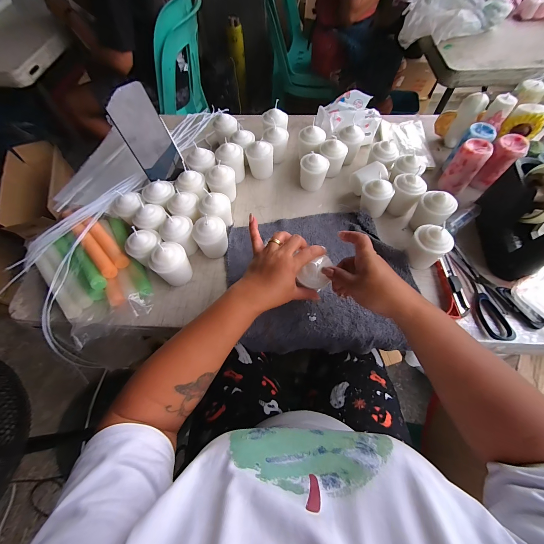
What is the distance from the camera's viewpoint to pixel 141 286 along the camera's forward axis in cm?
42.0

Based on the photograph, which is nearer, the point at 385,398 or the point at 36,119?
the point at 385,398

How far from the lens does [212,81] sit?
1.557 m

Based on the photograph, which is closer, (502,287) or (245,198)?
(502,287)

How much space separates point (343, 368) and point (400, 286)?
0.293m

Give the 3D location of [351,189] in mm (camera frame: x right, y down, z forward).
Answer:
(171, -178, 540)

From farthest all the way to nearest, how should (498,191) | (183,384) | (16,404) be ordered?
1. (16,404)
2. (498,191)
3. (183,384)

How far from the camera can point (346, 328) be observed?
39.4 centimetres

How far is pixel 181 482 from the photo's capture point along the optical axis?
215 millimetres

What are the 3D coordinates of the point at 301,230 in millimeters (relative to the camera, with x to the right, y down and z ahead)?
(57, -82, 489)

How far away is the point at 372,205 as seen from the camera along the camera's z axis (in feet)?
1.565

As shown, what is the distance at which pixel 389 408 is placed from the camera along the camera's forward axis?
0.462 meters

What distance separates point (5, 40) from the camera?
1.017 metres

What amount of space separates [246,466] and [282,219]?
0.392 metres

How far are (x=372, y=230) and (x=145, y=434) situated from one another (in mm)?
458

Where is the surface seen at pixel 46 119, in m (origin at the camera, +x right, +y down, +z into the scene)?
(-1.093, -0.739, 1.214)

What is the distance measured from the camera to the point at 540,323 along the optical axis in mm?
383

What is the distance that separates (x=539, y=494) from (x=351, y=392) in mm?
284

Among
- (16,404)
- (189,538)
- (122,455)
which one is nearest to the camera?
(189,538)

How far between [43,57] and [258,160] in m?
1.052

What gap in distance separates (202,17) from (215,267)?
76.16 inches

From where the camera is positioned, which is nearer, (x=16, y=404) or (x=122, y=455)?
(x=122, y=455)

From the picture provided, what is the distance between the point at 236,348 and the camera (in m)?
0.574
